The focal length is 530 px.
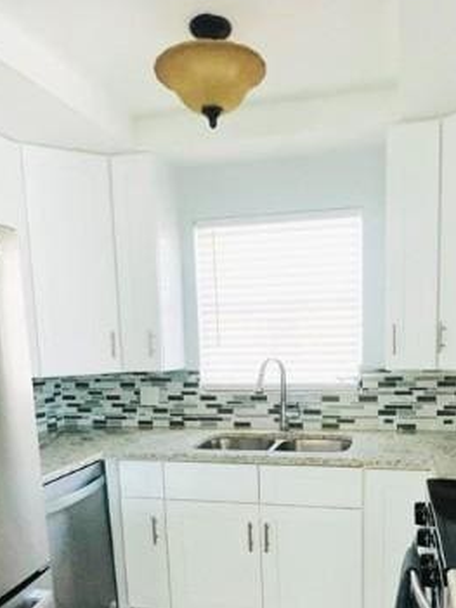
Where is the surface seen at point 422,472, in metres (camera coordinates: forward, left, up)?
(2.06, -0.82, -0.71)

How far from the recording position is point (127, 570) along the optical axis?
2.45 metres

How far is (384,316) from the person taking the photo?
9.09ft

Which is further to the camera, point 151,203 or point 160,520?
point 151,203

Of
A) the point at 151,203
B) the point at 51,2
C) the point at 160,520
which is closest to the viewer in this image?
the point at 51,2

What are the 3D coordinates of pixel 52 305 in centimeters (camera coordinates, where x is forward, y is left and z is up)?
(267, 83, -5)

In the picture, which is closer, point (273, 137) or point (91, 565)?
point (91, 565)

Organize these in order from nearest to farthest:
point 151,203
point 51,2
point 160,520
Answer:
point 51,2 < point 160,520 < point 151,203

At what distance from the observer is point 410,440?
246 centimetres

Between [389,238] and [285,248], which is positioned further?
[285,248]

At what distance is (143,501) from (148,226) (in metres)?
1.38

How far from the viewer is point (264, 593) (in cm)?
224

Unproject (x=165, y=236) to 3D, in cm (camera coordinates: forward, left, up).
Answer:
(296, 32, 31)

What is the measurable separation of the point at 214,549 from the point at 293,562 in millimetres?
388

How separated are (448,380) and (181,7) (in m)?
1.94

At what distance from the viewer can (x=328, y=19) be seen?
2.07m

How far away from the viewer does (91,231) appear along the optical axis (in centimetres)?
282

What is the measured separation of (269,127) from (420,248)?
3.12 feet

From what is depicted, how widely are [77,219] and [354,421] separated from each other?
1.75 meters

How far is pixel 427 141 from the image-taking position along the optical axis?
241 cm

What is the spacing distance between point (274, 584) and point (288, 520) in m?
0.33

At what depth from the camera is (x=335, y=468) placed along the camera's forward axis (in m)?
2.19

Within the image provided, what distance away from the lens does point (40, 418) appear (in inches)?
122
